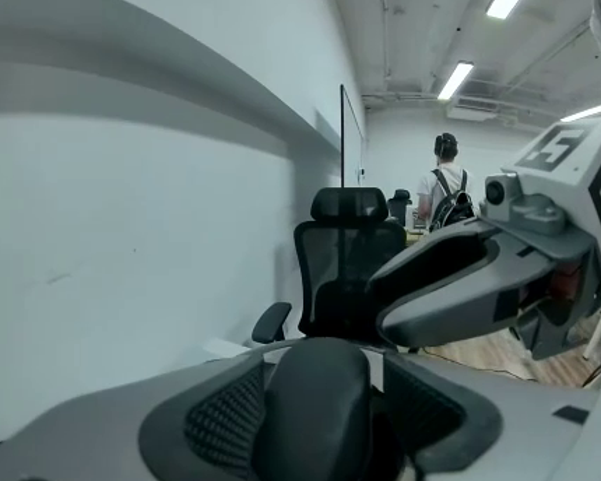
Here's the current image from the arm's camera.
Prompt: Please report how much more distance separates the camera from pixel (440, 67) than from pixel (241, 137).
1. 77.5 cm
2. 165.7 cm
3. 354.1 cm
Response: 2.

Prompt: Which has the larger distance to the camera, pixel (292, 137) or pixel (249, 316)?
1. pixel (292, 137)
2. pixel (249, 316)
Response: 1.

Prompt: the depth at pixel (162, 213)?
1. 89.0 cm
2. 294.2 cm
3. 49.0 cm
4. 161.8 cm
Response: 3.

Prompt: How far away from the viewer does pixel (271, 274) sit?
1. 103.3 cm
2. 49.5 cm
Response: 1.

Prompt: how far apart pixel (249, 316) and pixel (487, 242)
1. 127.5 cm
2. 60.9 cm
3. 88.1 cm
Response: 3.

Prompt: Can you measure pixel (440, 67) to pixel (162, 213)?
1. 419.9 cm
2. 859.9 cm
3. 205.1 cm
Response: 1.

